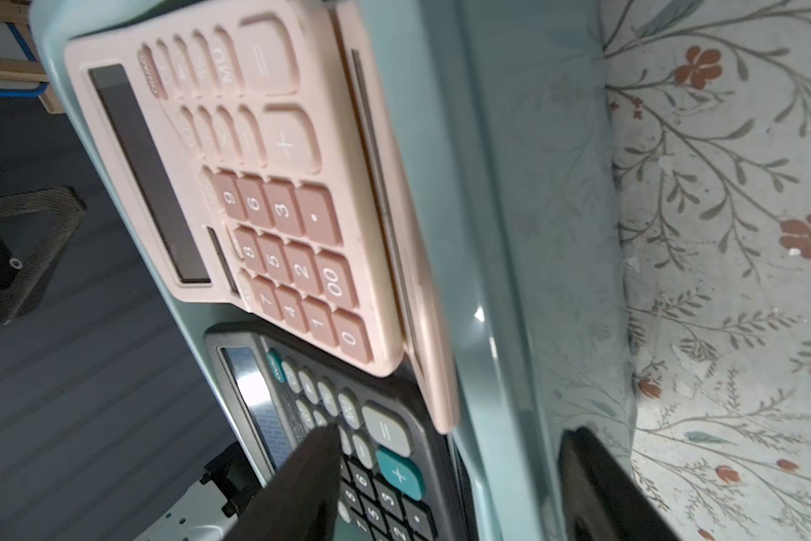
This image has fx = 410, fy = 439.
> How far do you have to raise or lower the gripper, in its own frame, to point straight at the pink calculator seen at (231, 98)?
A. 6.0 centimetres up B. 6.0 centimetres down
A
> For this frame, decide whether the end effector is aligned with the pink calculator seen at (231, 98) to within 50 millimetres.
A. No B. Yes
A
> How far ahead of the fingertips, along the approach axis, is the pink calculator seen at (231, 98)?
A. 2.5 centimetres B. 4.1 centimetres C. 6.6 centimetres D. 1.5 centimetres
C
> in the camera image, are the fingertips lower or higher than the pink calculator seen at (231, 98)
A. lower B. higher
A
